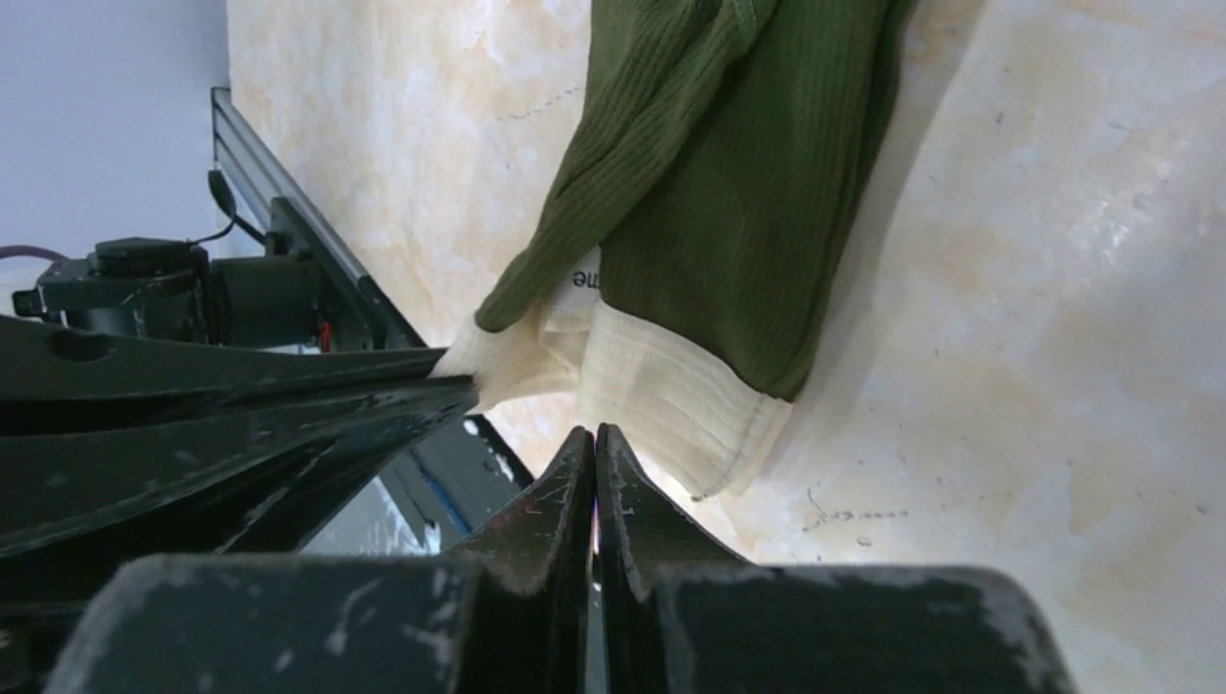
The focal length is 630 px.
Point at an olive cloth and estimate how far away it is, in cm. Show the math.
Pixel: (704, 198)
Edges: (567, 151), (836, 261)
Span in the image = sqrt((836 - 567)**2 + (261 - 151)**2) = 291 px
Actual span ~ 7.0 cm
Distance = focal length * actual span / span in the image = 630 * 7.0 / 291 = 15.2 cm
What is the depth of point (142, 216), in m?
0.615
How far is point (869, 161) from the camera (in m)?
0.145
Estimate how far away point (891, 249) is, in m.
0.146
